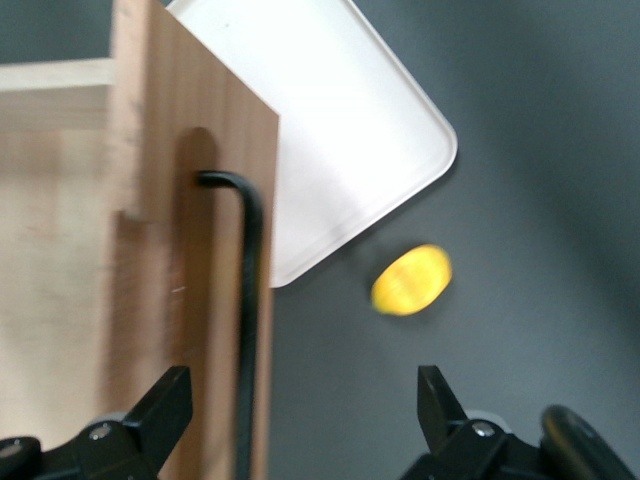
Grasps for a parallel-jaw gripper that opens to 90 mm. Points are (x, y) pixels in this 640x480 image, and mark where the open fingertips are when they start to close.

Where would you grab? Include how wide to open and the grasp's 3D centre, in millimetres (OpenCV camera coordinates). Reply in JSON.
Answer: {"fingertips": [[389, 252], [435, 308]], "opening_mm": 73, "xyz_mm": [90, 41, 398]}

